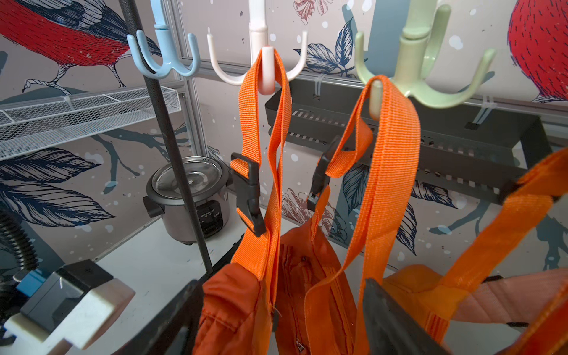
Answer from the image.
Q: From the camera's view, is it untrue that the white hook seen at (257, 25) is not to the left of the coarse woven strap seen at (397, 147)?
A: yes
Q: If you widened the canvas to add room next to the white hook seen at (257, 25) on the side away from the coarse woven strap seen at (397, 147), which edge would you extend, left or right?
A: left
Q: Camera's-eye view: which sideways move, right or left, would carry the gripper clear of the light-blue hook seen at (172, 63)?
A: right
Q: If you crop this photo from the bottom edge upward, is the coarse woven strap seen at (397, 147) the last of the two to be cut away, compared with the white hook seen at (257, 25)?
A: no
Q: In a depth visualization where nearer surfaces are drawn brighter, which would appear darker, the coarse woven strap seen at (397, 147) or the light-blue hook seen at (172, 63)?
A: the light-blue hook
